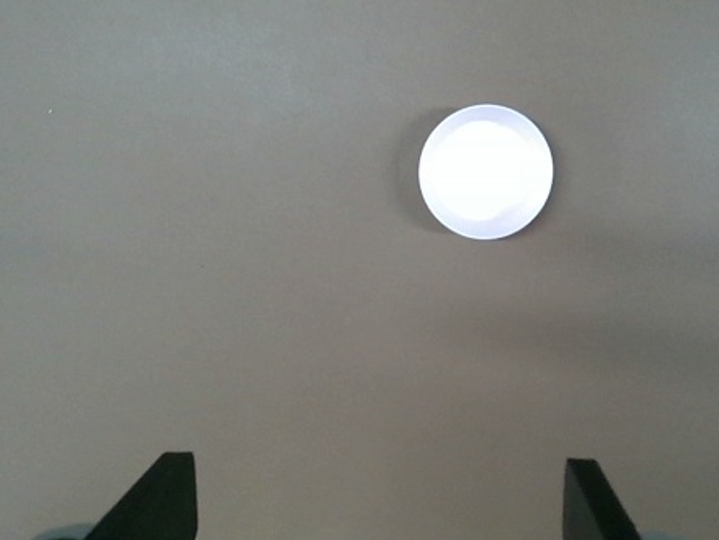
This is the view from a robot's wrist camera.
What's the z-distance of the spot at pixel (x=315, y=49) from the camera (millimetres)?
591
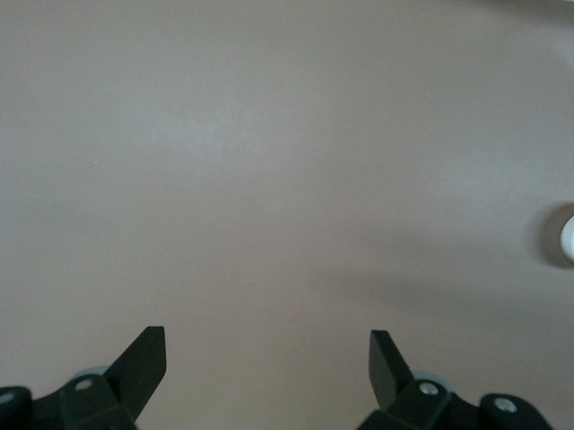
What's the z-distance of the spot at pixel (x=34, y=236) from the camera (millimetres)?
677
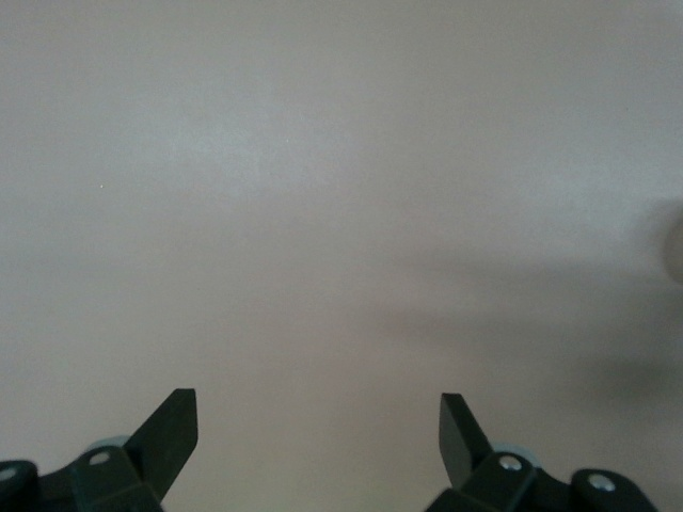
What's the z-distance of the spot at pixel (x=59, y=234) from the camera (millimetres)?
629
